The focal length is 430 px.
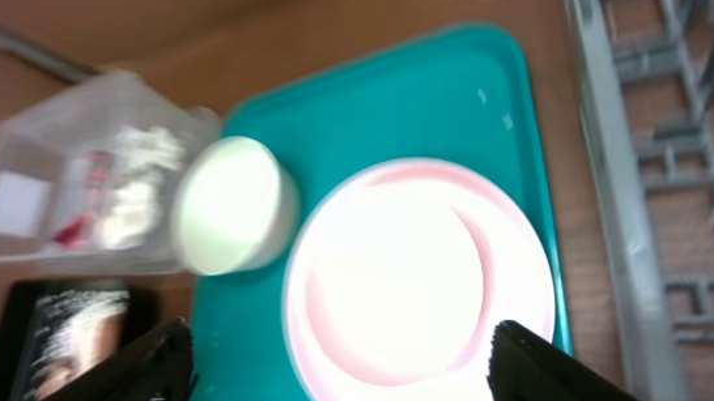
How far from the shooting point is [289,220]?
35.0cm

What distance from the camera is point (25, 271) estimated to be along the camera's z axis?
1.844 ft

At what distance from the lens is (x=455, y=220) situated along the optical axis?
0.947 feet

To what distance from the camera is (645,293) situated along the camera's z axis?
0.494 ft

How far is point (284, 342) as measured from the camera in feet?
1.11

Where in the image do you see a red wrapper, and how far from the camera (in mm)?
(97, 169), 474 mm

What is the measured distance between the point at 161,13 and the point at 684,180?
0.55 m

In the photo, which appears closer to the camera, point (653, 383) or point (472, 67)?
point (653, 383)

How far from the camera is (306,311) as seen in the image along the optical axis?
31.8 centimetres

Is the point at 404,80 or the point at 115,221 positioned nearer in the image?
the point at 404,80

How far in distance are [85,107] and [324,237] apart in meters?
0.32

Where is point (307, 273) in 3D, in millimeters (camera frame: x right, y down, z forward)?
(-38, 56, 329)

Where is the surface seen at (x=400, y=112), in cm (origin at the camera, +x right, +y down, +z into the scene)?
(3.5, -7.1, 34.3)

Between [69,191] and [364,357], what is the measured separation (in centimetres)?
50.7

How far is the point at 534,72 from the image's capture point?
0.30m

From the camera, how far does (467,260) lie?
281mm

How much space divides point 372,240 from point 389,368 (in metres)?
0.09

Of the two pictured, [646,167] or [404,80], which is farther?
[404,80]
